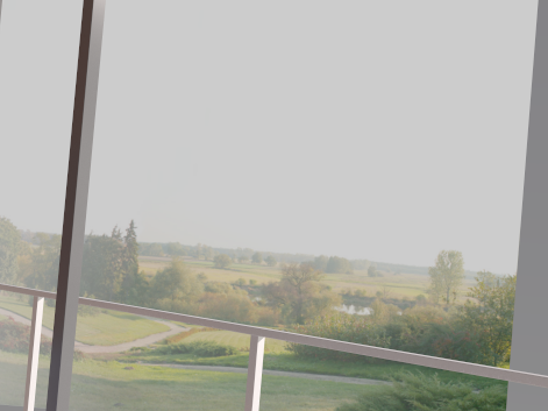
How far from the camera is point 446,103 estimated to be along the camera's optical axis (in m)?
22.2

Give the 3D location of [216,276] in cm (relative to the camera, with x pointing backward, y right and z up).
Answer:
(-2182, -121, -150)

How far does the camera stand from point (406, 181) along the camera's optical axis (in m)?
22.1

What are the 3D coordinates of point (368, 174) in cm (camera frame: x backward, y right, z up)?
(-2207, 200, 67)

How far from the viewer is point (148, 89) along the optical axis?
71.9ft

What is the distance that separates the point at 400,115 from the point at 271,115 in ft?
9.03

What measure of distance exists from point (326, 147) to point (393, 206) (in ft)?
6.27

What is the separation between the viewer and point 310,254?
21.9 m

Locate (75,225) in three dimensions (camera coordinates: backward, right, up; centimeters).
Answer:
(-256, -50, -5)

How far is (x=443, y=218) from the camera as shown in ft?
72.5

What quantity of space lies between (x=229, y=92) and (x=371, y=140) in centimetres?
319

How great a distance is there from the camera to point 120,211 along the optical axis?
71.5 feet

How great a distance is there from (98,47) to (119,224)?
63.6 ft

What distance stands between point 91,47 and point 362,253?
1960cm

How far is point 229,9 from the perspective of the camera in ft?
72.5

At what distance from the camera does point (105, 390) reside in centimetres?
2160

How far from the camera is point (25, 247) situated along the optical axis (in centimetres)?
2165

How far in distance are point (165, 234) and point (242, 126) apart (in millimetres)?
2822
